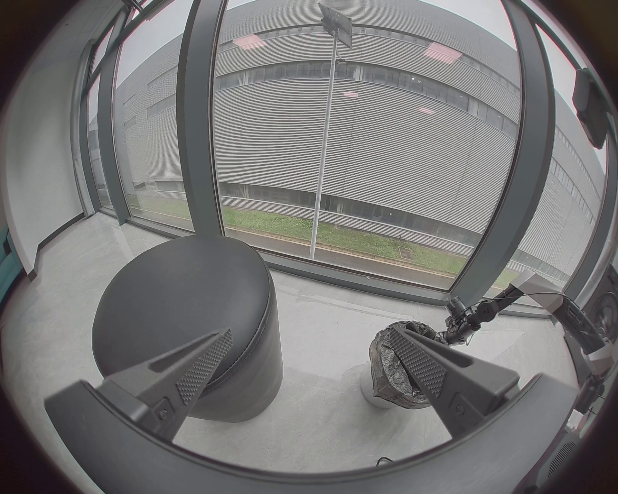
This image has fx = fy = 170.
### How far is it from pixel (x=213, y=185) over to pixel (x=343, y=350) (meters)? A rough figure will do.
0.77m

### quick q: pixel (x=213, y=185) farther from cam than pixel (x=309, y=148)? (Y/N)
Y

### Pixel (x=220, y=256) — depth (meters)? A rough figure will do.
0.21m

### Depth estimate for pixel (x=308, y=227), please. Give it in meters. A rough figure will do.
0.63m

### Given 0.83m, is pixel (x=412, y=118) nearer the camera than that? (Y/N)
Y

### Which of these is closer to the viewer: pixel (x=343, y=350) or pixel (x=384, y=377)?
pixel (x=384, y=377)

